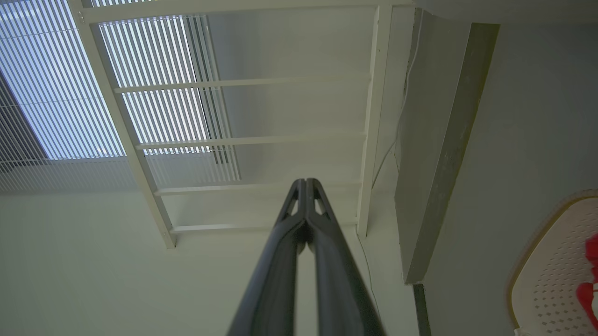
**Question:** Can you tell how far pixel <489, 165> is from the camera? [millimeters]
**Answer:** ~571 millimeters

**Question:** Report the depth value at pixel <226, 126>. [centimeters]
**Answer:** ~94.4 centimeters

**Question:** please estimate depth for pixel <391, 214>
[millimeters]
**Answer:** ~1024 millimeters

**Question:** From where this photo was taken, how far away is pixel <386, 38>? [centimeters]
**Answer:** ~63.4 centimeters

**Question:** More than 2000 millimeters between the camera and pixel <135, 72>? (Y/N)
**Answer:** N

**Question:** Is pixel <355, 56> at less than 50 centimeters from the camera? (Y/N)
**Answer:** N

